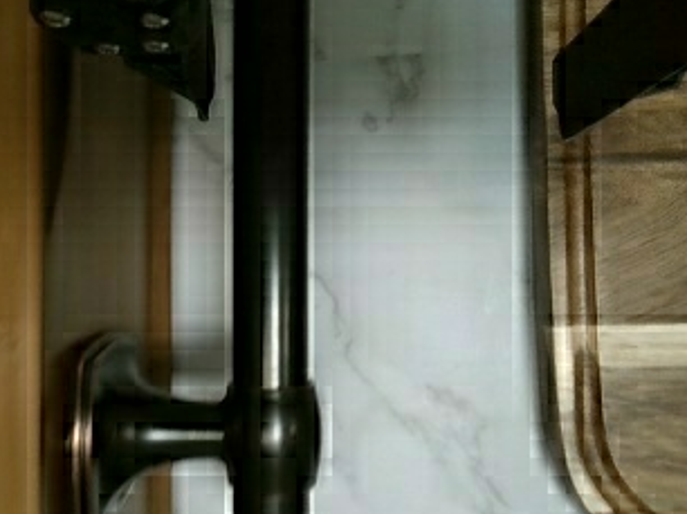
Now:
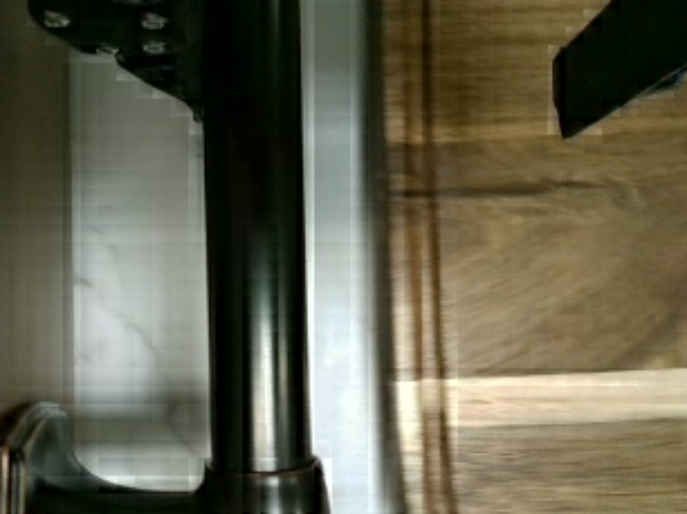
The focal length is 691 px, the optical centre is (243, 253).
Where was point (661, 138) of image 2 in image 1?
out of view
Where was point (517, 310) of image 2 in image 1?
[666, 265]
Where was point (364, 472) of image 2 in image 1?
[519, 405]
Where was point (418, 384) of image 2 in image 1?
[571, 330]
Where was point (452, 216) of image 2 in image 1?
[605, 180]
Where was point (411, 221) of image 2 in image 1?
[568, 185]
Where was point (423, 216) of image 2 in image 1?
[579, 180]
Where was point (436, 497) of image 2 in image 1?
[586, 427]
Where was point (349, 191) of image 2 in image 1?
[507, 160]
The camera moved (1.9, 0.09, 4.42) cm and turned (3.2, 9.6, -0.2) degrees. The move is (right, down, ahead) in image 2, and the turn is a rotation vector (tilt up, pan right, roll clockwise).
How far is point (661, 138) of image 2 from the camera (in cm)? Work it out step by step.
In image 1: out of view, so can't triangulate
Estimated depth ≈ 22.0 cm
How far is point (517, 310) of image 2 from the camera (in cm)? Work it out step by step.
In image 1: (666, 265)
Lens distortion: small
Corrected for the turn = (666, 265) rotated by (-3.2, -9.6, 0.2) degrees = (521, 302)
Parallax in y = 302 - 310 = -8 px, too small to triangulate
Estimated depth ≈ 21.4 cm
